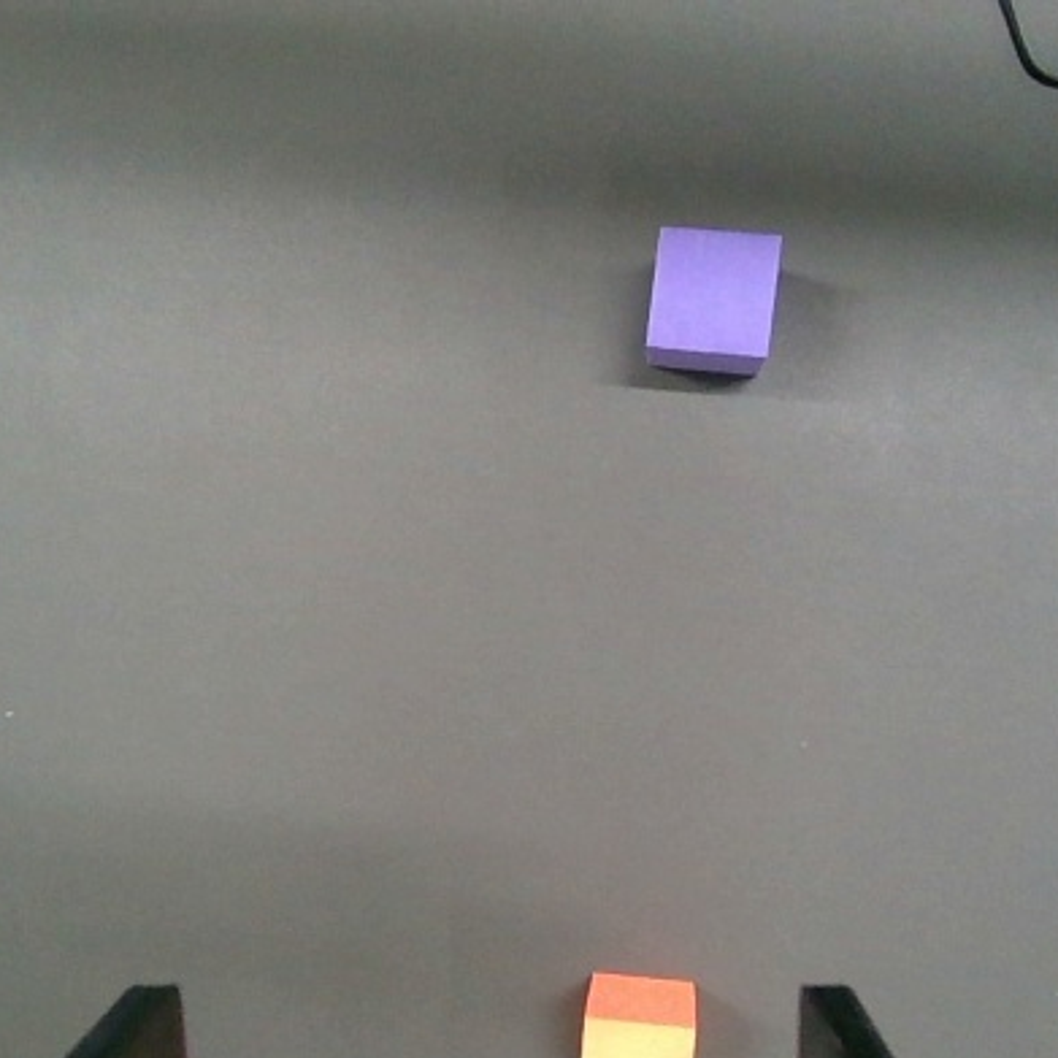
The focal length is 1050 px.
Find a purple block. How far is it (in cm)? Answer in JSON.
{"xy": [715, 277], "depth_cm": 52.6}
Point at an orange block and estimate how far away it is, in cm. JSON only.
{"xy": [637, 1029], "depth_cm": 56.6}
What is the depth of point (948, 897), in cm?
59.5
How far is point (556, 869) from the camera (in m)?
0.623
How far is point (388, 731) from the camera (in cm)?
62.7
